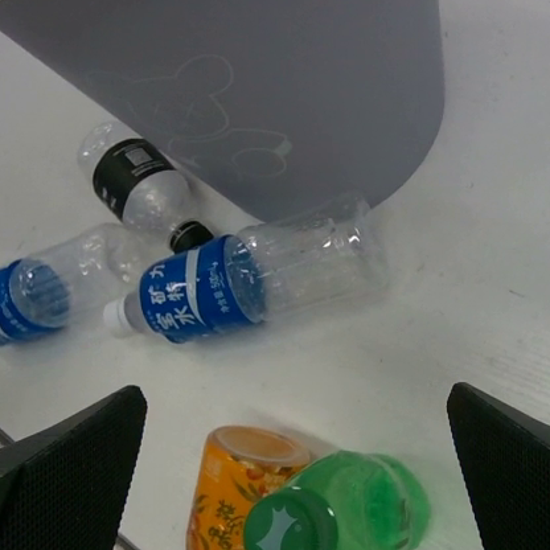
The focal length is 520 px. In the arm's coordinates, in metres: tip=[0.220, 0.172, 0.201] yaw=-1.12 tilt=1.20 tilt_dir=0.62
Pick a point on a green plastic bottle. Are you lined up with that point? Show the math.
Green plastic bottle: pixel (336, 530)
Where the gripper would land if lowered vertically: (421, 433)
Gap right in the image ≈ -0.007 m
Gap up in the image ≈ -0.043 m
Image right, in the arm's axes = (cos(yaw), sin(yaw)) = (cos(-1.12), sin(-1.12)) = (0.436, -0.900)
Image up, in the arm's axes = (-sin(yaw), cos(yaw)) = (0.900, 0.436)
Move = gap right · image right + gap up · image up = -0.007 · (0.436, -0.900) + (-0.043) · (0.900, 0.436) = (-0.042, -0.012) m
Target = tip + move = (0.220, 0.172) + (-0.042, -0.012) = (0.178, 0.160) m
Distance to move = √((-0.042)² + (-0.012)²) = 0.044 m
Lined up (within 0.02 m)? 0.044 ≥ 0.02, so no
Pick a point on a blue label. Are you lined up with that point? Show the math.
Blue label: pixel (189, 303)
Where the gripper would land if lowered vertically: (421, 433)
Gap right in the image ≈ -0.134 m
Gap up in the image ≈ 0.083 m
Image right, in the arm's axes = (cos(yaw), sin(yaw)) = (cos(-1.12), sin(-1.12)) = (0.436, -0.900)
Image up, in the arm's axes = (-sin(yaw), cos(yaw)) = (0.900, 0.436)
Move = gap right · image right + gap up · image up = -0.134 · (0.436, -0.900) + 0.083 · (0.900, 0.436) = (0.016, 0.157) m
Target = tip + move = (0.220, 0.172) + (0.016, 0.157) = (0.236, 0.329) m
Distance to move = √(0.016² + 0.157²) = 0.158 m
Lined up (within 0.02 m)? 0.158 ≥ 0.02, so no
